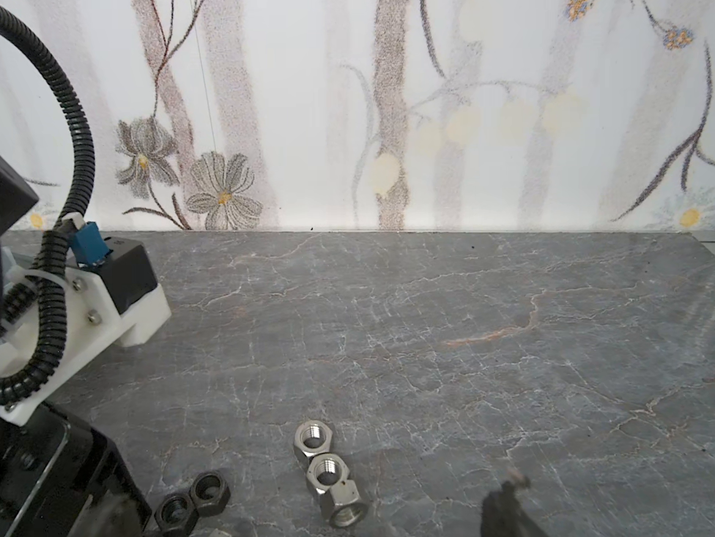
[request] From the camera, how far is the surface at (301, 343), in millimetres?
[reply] 353
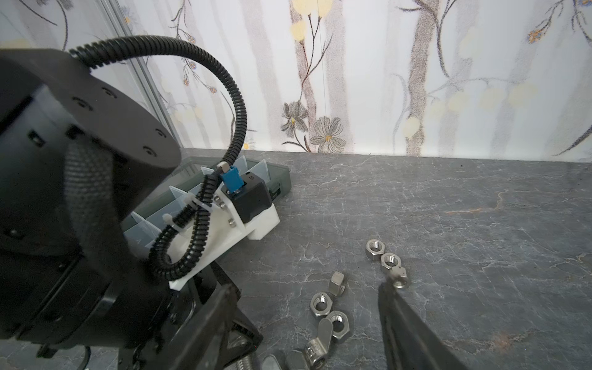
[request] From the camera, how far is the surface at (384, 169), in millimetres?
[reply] 462
